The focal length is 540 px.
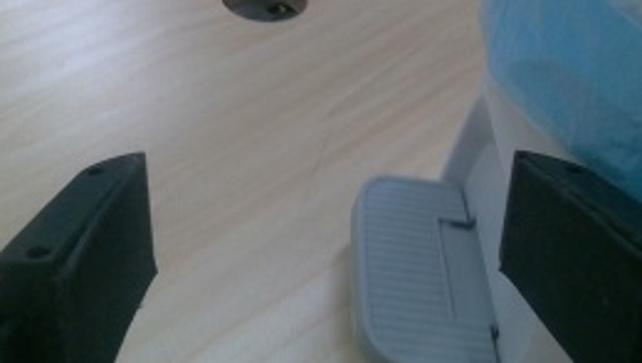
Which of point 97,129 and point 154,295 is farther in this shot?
point 97,129

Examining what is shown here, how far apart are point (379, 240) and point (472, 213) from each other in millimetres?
36

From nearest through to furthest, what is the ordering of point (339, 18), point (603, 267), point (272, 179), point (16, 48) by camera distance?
point (603, 267), point (272, 179), point (16, 48), point (339, 18)

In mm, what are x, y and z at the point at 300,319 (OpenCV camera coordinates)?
(-8, 47, 187)

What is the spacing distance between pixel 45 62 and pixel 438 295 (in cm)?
20.6

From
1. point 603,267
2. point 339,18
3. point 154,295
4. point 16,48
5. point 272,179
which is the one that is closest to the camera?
point 603,267

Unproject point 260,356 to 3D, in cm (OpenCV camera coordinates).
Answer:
(-2.0, 5.7, 17.7)

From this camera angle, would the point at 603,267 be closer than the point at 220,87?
Yes

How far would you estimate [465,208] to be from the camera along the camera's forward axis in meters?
0.193

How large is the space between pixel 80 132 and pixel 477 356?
0.176 metres

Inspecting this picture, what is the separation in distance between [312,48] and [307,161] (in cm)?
7.8

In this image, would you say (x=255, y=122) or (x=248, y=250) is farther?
(x=255, y=122)

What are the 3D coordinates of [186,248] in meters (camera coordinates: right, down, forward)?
(-0.050, 0.025, 0.196)

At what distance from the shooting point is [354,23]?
11.69 inches

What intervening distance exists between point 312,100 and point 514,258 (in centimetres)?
16.9

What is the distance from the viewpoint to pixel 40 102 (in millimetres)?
230

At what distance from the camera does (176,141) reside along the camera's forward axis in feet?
0.745

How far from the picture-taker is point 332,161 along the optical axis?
0.232 metres

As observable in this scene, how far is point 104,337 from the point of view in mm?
75

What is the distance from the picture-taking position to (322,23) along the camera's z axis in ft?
0.962

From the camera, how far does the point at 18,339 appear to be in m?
0.064

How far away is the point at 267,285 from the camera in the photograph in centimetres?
19.3

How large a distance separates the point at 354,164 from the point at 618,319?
16.3 cm
